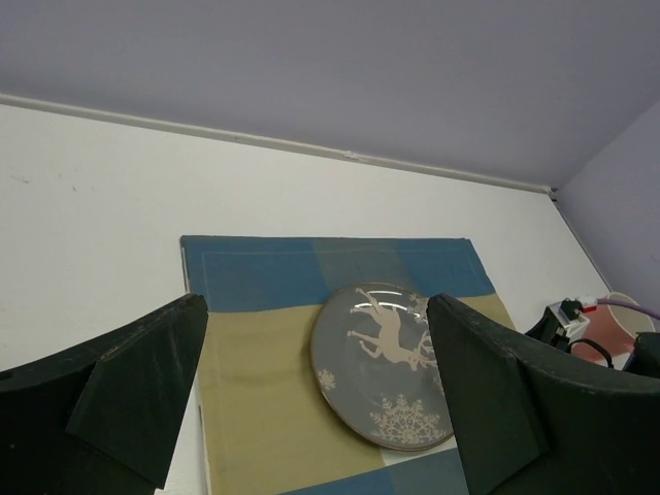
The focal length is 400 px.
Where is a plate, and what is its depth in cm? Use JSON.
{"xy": [374, 365], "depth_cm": 48.8}
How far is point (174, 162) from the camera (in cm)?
57.9
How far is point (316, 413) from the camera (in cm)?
43.1
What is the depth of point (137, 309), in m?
0.43
